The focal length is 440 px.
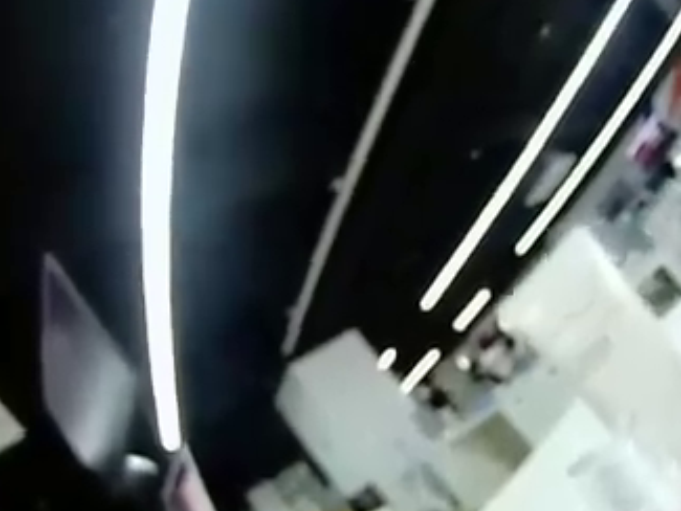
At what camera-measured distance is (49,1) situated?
1435 mm

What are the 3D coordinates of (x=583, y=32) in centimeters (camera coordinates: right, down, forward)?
(229.8, -226.6, 346.7)

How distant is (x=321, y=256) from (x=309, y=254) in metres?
0.167

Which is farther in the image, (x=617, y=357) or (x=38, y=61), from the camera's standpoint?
(x=38, y=61)

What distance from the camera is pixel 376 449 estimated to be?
13.443 feet

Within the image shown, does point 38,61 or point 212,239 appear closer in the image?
point 38,61

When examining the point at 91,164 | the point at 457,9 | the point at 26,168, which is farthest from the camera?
the point at 457,9

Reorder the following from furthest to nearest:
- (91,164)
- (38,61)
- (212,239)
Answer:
(212,239) → (91,164) → (38,61)

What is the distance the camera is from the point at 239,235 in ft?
10.859

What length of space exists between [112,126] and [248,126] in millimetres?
867

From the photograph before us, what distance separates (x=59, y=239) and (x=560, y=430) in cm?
265.3

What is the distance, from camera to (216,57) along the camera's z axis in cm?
222.6

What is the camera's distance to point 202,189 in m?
2.821

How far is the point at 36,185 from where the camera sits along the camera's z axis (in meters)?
2.008

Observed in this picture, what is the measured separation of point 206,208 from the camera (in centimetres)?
295.9

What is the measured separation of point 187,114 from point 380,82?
1.269 meters

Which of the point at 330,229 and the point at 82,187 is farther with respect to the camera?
the point at 330,229

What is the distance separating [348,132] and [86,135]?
5.874 ft

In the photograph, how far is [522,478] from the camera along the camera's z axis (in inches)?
25.04

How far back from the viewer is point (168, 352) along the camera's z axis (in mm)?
3103

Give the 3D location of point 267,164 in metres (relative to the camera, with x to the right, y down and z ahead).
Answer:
(-0.495, -0.632, 2.987)

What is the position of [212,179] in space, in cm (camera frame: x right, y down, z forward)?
(-82.7, -51.7, 281.5)

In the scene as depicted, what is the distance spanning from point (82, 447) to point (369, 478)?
3.576 m
